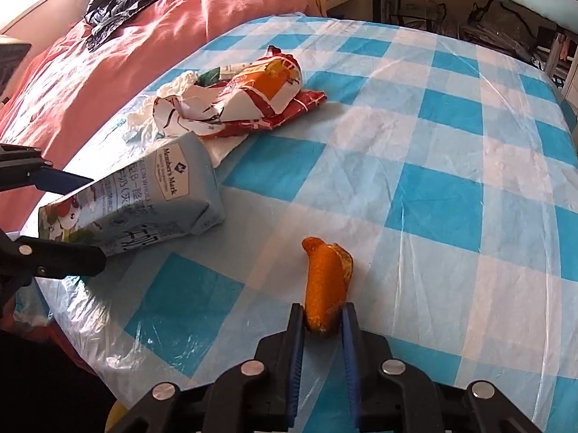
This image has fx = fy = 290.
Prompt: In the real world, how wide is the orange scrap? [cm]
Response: 1.9 cm

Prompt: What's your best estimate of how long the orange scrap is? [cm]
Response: 4.0 cm

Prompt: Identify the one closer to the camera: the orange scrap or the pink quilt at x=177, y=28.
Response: the orange scrap

